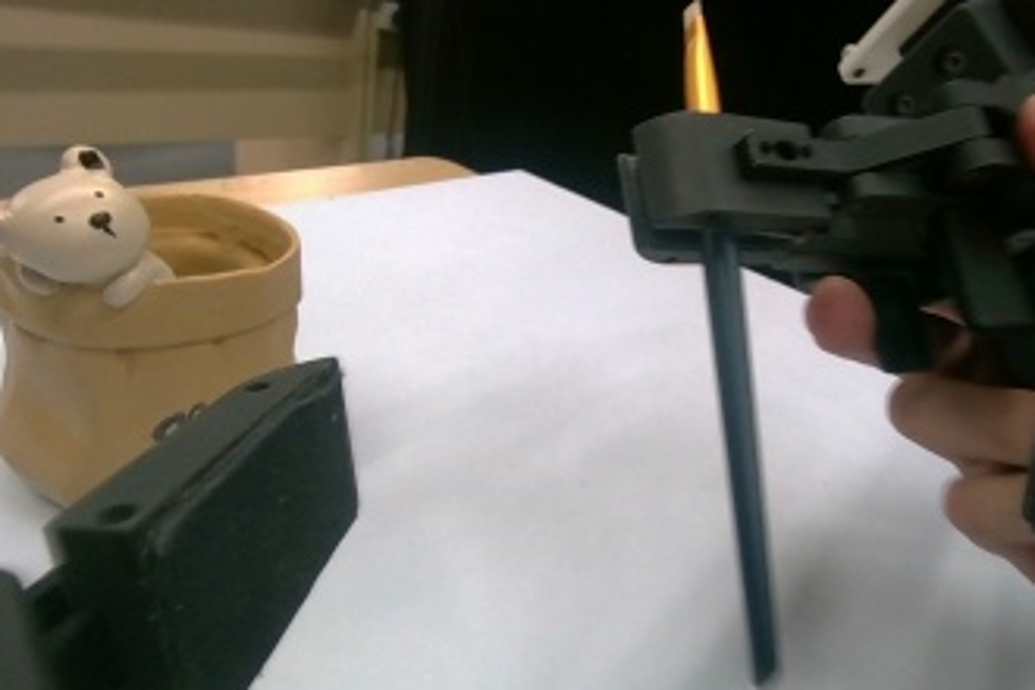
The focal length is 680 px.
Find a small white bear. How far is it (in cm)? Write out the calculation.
Location: (70, 227)
Edge pixels: (19, 278), (138, 202)
Size in the image = √((138 - 19)² + (278 - 202)²) = 141 px
Actual size ≈ 3.3 cm
Depth = focal length · actual size / size in the image = 680 · 3.3 / 141 = 15.9 cm
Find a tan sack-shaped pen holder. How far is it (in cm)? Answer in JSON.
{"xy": [117, 371], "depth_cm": 17.9}
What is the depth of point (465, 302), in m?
0.37
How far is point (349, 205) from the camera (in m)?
0.45
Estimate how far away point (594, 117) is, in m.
1.20
